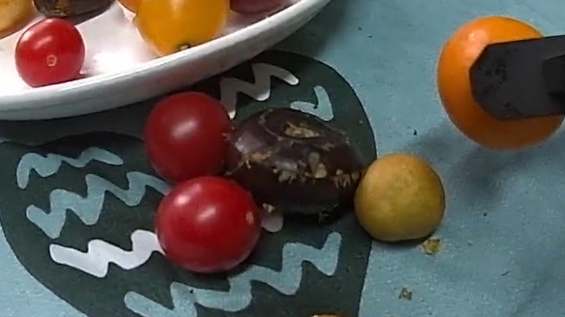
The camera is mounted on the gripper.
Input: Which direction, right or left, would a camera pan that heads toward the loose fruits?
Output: right
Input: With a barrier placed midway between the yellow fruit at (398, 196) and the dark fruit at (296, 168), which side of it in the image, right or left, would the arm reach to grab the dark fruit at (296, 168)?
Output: left
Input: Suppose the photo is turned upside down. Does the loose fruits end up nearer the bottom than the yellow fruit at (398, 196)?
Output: yes
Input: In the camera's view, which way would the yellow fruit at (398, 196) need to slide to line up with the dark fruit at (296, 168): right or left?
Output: left
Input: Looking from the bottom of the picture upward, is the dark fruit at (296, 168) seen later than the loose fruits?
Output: no
